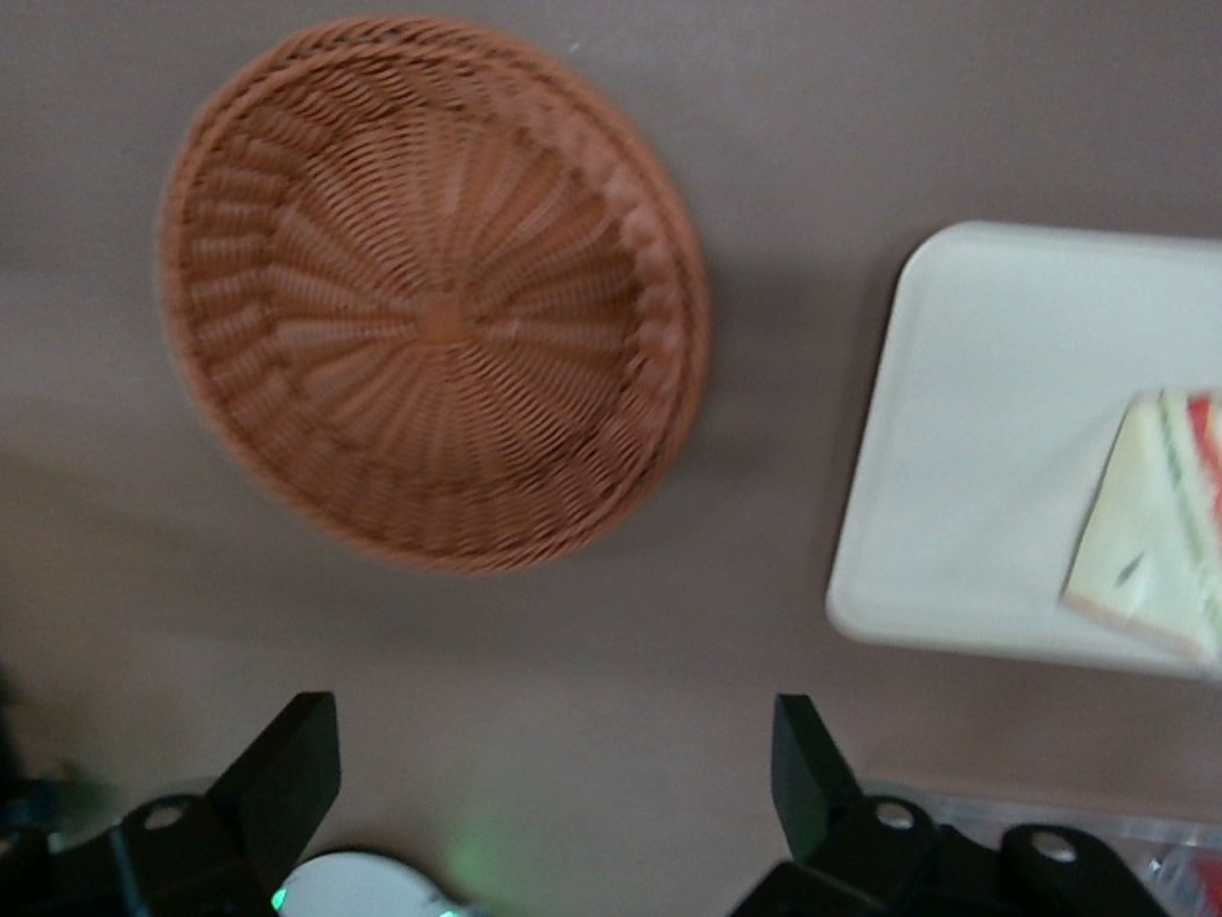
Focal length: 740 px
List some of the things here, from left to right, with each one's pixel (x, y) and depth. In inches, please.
1. brown wicker basket: [422, 279], 16.7 in
2. white rectangular tray: [1012, 362], 16.6 in
3. clear plastic container: [1179, 862], 22.4 in

